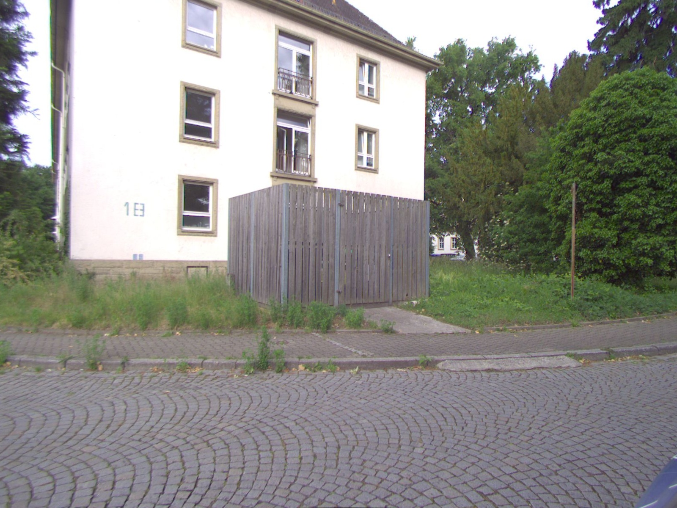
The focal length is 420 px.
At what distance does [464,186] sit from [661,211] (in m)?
12.1

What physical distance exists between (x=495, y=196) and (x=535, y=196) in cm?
613

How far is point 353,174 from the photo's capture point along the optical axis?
68.6 feet

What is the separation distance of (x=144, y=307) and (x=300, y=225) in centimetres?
320

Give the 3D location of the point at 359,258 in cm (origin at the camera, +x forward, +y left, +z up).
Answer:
(937, -46, -9)

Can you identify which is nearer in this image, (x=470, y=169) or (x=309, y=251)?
(x=309, y=251)

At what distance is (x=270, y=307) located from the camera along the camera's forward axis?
7.69 metres

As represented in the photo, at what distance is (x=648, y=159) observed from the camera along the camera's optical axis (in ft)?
38.2

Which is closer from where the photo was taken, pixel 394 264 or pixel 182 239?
pixel 394 264

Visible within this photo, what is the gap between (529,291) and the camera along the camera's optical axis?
1057 centimetres

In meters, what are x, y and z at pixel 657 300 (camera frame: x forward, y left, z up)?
(10.11, -7.82, -1.10)

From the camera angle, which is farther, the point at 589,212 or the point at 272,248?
the point at 589,212

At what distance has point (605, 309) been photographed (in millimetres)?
9106

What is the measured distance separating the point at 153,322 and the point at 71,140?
32.8 feet

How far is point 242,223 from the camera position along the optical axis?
402 inches

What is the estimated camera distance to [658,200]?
11.7 m

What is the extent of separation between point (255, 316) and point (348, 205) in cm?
306

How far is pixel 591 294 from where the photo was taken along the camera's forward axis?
30.8 feet

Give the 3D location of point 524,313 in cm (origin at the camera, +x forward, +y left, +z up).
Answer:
(842, -376, -116)

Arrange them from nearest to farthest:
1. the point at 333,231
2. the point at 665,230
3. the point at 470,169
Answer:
the point at 333,231, the point at 665,230, the point at 470,169

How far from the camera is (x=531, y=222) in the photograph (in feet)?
51.8

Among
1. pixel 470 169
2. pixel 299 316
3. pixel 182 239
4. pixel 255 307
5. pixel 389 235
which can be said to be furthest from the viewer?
pixel 470 169

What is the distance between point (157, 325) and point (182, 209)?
9920 mm
